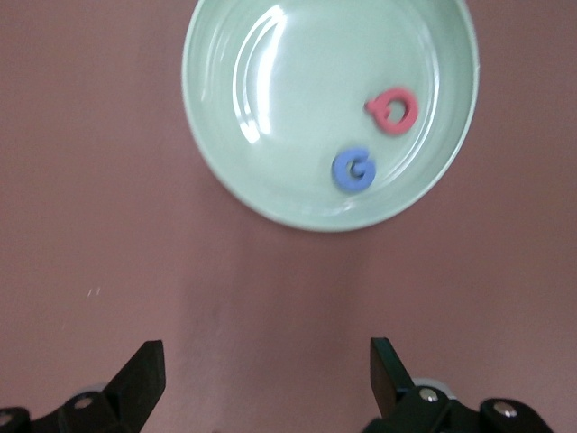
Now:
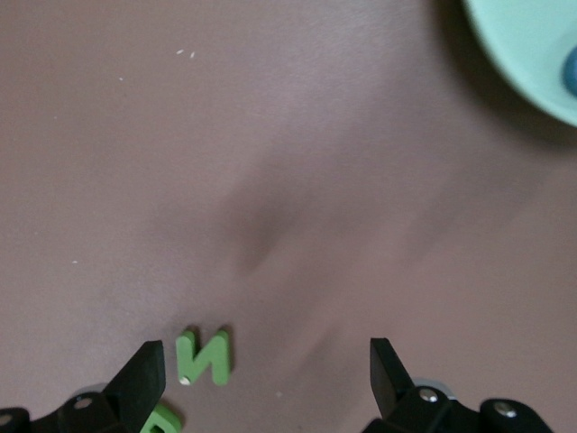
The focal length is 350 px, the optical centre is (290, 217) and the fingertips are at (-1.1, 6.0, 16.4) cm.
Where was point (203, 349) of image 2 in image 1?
out of view
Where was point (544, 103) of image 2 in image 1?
[318, 225]
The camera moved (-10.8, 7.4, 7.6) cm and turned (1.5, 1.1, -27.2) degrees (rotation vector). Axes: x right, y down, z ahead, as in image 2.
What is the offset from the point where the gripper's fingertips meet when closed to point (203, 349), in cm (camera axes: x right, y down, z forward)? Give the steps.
In image 1: out of view, so can't triangulate
Estimated depth ≈ 20.7 cm
Right of the camera = (x - centre x) × depth / focal length = (203 - 290) × 20.7 / 350 = -5.1 cm
Down from the camera = (y - centre y) × depth / focal length = (349 - 217) × 20.7 / 350 = 7.8 cm
From the fingertips = (right, down, depth) - fingertips = (-5.1, 7.8, 20.7) - (-1.1, 6.0, 16.4) = (-4.0, 1.8, 4.3) cm
Is that point where the fingertips would close? no
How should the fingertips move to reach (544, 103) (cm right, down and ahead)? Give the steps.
In image 1: (318, 225)
Lens distortion: small
With the camera's turn undone = (318, 225) rotated by (-1.5, -1.1, 27.2) degrees = (303, 244)
Disparity in x = 303 - 544 = -241 px
Pixels from centre = 303 - 290 = 13 px
Depth = (focal length × move right - pixels from centre × move ahead) / disparity = (350 × (-10.8) - 13 × 7.6) / (-241) = (-3780 - 98.8) / (-241) = -3878.8 / (-241) = 16.1 cm
Right of the camera = (x - centre x) × depth / focal length = (544 - 290) × 16.1 / 350 = 11.7 cm
Down from the camera = (y - centre y) × depth / focal length = (103 - 217) × 16.1 / 350 = -5.2 cm
From the fingertips = (right, down, depth) - fingertips = (11.7, -5.2, 16.1) - (-1.1, 6.0, 16.4) = (12.8, -11.2, -0.3) cm
Is that point where the fingertips would close? no
